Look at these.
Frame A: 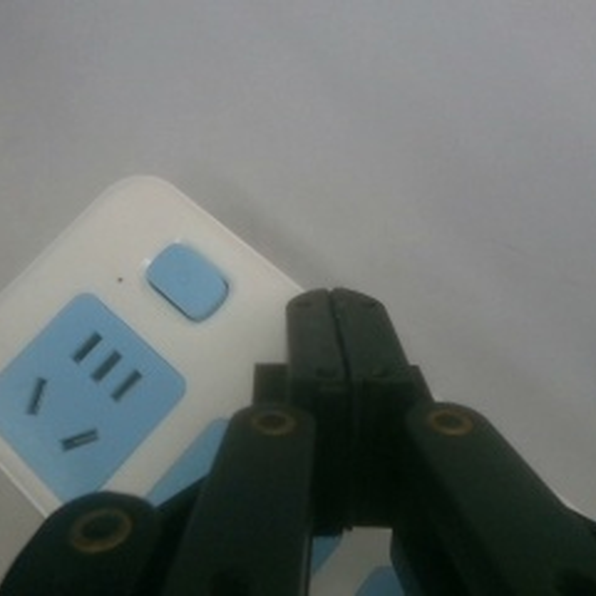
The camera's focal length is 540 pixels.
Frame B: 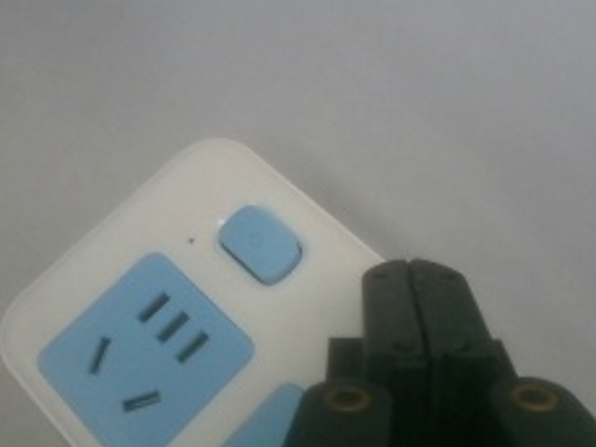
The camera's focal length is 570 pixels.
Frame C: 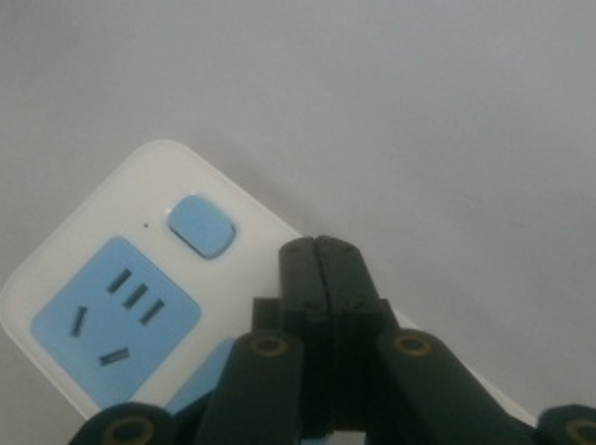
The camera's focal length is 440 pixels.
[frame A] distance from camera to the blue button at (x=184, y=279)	118 mm
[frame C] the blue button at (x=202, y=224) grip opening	12 mm
